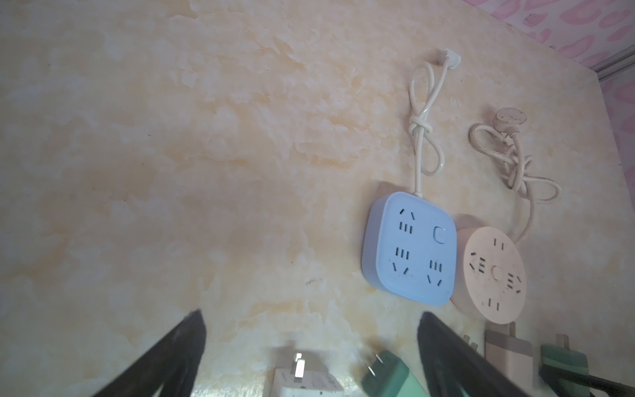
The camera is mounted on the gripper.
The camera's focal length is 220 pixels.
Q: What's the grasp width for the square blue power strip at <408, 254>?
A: 10.4 cm.
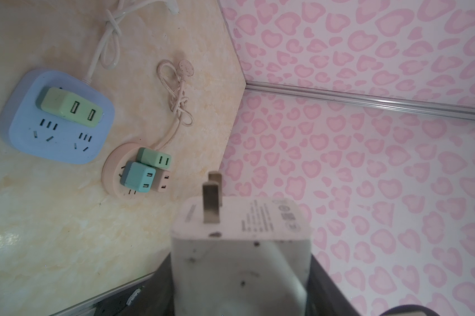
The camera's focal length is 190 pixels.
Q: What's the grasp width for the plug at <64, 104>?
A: 2.7 cm.
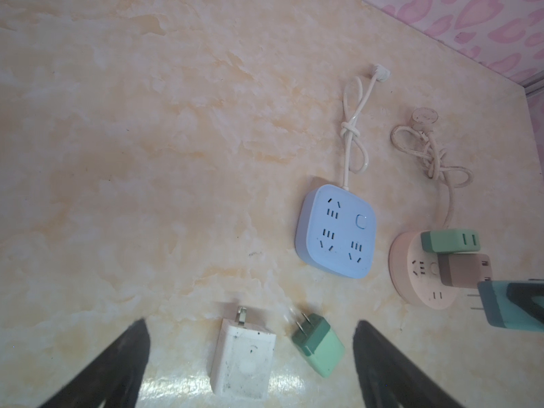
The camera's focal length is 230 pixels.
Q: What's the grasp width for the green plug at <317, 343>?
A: 4.3 cm.
